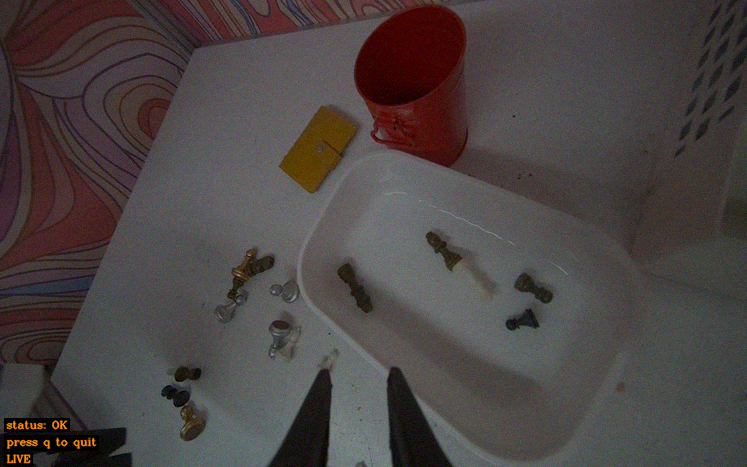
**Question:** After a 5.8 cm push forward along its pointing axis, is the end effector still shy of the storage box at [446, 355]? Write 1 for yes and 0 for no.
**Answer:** 1

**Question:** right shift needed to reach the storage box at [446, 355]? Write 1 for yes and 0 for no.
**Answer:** 1

